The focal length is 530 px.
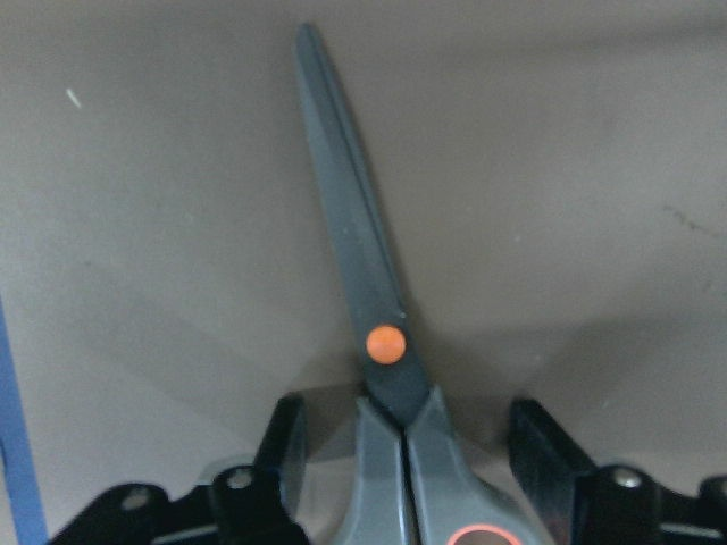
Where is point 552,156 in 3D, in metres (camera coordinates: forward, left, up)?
(0.129, -0.045, 0.028)

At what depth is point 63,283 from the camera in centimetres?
13.8

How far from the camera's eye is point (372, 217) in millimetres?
129

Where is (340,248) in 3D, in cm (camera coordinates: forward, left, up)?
(13.1, 0.7, 0.6)

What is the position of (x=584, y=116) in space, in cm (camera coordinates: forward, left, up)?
(12.8, -5.2, 3.8)

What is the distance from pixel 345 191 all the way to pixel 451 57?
1.61 inches

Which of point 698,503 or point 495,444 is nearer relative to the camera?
point 698,503

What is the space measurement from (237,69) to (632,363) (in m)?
0.125

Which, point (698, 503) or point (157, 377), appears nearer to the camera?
point (698, 503)

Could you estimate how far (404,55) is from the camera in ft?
0.415

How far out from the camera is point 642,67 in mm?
126

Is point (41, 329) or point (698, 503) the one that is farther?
point (41, 329)

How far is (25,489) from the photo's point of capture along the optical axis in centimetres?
14.8

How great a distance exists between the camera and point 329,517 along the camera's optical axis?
5.79 inches

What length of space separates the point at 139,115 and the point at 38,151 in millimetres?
28

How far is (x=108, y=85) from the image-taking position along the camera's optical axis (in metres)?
0.130

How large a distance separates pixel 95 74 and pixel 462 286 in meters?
0.106

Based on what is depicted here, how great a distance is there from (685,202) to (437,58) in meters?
0.071

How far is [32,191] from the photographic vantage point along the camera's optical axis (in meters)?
0.134

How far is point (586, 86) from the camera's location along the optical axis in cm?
12.7

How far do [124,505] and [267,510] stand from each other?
0.028 m
